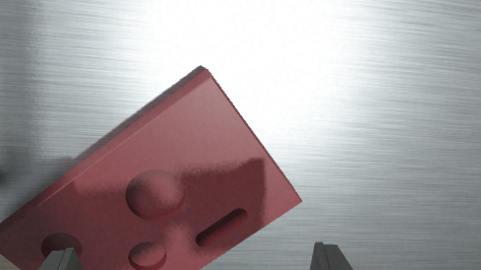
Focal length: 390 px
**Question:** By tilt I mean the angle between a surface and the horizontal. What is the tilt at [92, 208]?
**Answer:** 0 deg

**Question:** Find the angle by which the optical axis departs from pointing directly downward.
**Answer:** 23 deg

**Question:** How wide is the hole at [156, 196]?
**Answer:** 0.02 meters

